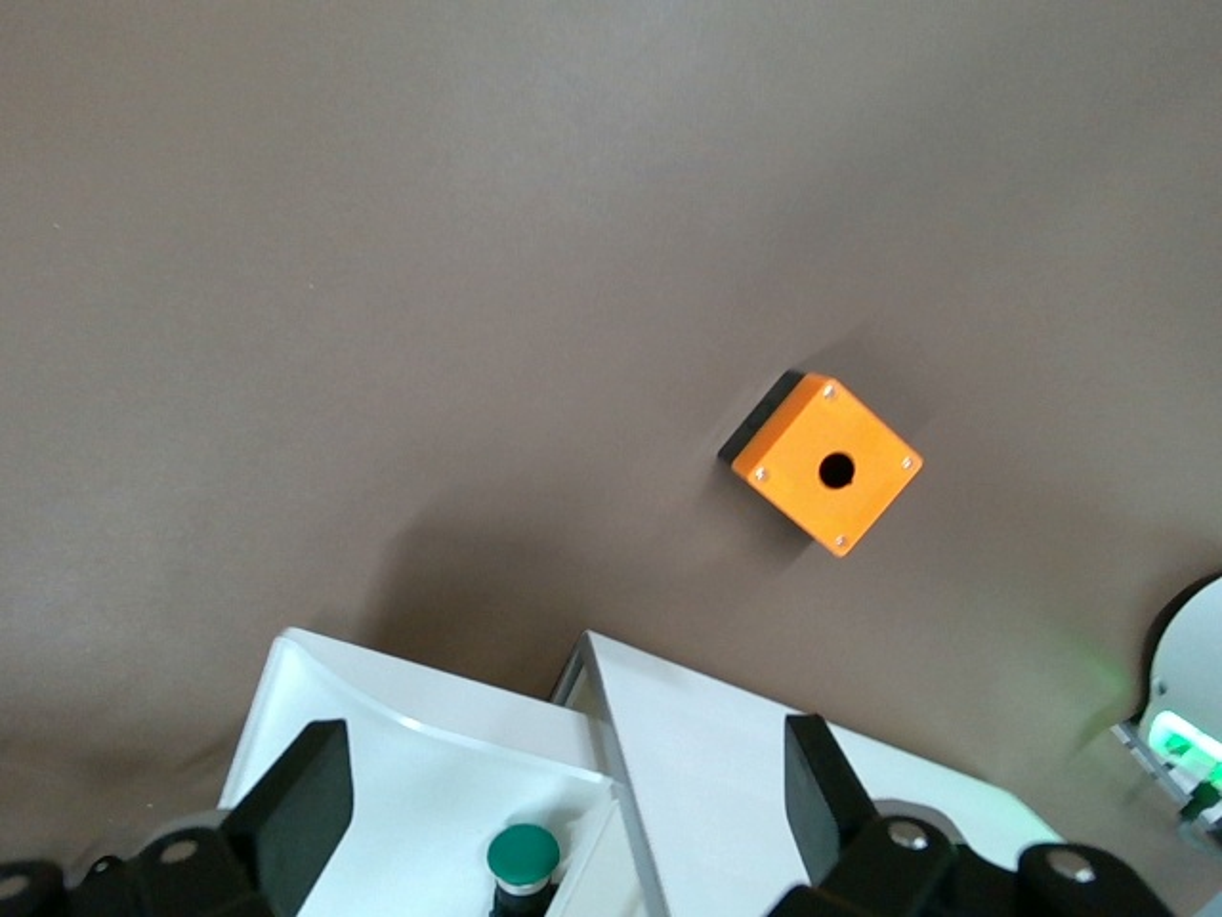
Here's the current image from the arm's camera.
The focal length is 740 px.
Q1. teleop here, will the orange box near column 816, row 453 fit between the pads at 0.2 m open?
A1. Yes

